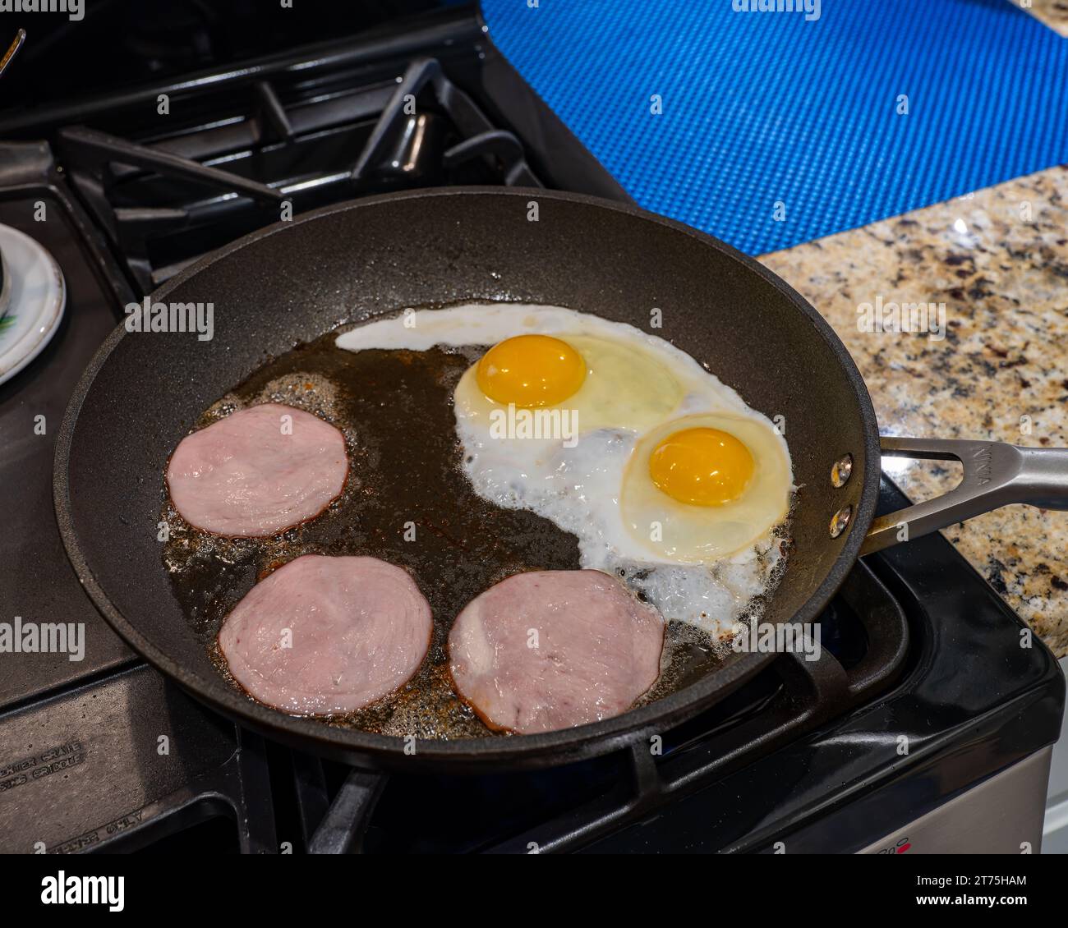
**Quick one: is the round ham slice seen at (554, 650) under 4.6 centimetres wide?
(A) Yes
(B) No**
B

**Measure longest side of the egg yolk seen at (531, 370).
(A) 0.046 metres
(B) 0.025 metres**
A

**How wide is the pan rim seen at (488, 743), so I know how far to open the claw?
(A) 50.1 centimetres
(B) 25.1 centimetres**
B

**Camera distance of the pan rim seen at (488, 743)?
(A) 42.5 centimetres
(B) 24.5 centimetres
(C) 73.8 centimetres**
A

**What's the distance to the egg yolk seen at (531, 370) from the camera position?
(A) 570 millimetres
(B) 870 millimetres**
A

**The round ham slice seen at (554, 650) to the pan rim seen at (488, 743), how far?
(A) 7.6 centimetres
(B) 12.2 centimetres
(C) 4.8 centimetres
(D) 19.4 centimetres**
A

